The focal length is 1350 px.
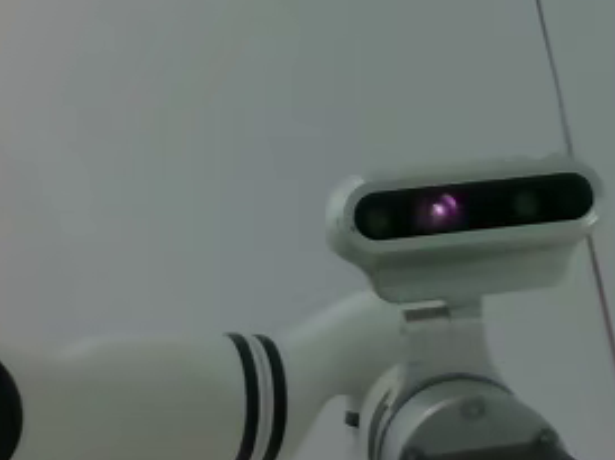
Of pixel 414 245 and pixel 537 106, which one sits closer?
pixel 414 245

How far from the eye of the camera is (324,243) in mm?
872

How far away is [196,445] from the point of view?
544 mm

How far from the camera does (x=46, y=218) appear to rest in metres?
0.897

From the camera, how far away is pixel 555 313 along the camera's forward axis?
2.794 feet

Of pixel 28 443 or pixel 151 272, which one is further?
pixel 151 272

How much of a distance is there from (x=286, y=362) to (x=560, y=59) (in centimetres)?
36.9

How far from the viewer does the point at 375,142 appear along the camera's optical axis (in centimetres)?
86.8

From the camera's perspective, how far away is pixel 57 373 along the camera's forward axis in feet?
1.670

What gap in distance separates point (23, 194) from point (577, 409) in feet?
1.255

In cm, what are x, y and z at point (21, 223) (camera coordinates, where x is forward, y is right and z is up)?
(90.0, -18.4, 0.4)

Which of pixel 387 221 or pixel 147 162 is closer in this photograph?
pixel 387 221

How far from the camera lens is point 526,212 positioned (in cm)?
50.2

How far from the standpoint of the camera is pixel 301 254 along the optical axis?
874 mm

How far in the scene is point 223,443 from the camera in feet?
1.802

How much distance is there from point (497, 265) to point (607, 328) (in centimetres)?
35.4

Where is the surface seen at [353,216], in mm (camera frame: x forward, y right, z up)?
(492, 17, 5)

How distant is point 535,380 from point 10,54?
15.66 inches

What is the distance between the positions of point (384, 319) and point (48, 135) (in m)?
0.391

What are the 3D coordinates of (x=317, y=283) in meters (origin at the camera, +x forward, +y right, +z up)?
(0.871, 0.006, -0.035)

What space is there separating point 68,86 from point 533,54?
0.985 ft
